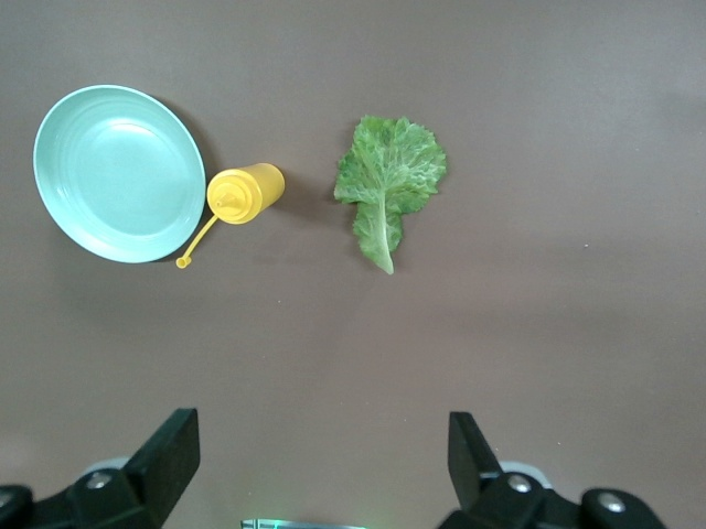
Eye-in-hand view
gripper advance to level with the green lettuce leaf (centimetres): 32.8
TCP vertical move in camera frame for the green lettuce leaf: up
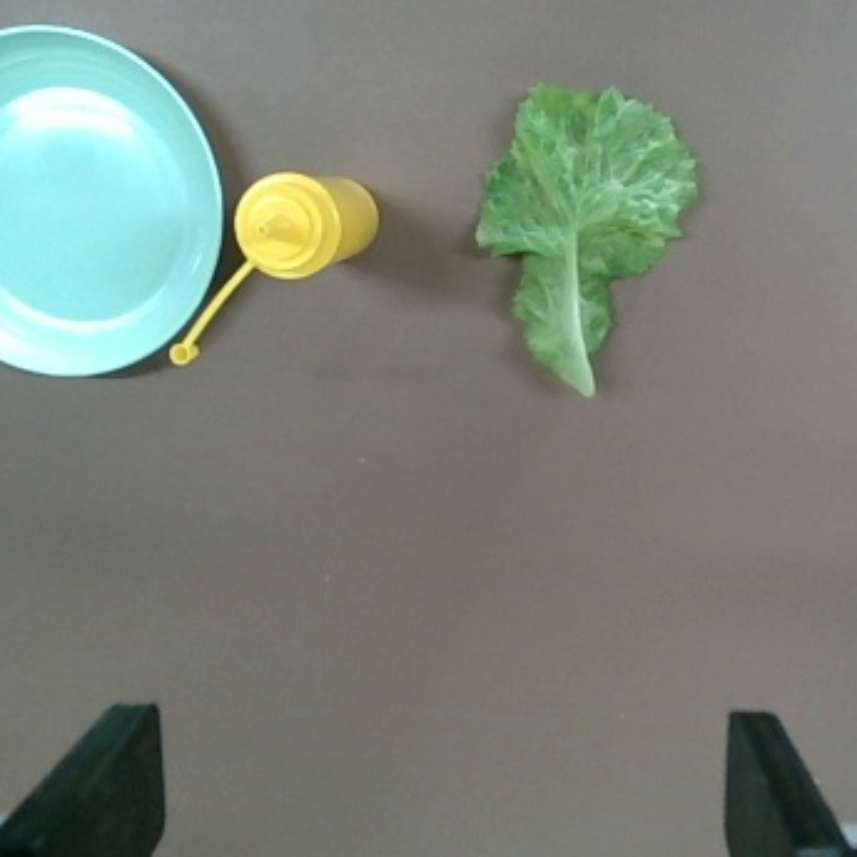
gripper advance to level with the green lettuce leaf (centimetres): 39.9
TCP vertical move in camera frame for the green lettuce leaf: up
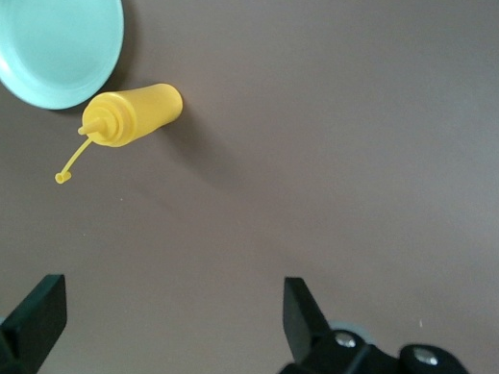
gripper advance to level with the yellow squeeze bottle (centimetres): 14.4
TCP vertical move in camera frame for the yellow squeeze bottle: up
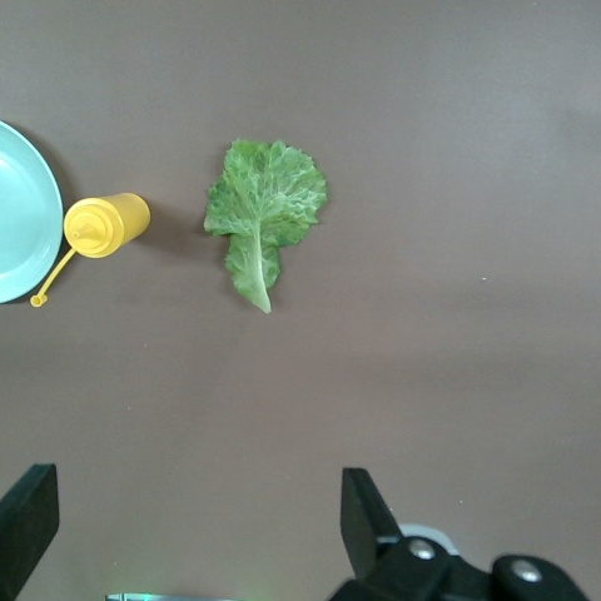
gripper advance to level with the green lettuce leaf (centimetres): 34.5
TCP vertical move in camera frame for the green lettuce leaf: up
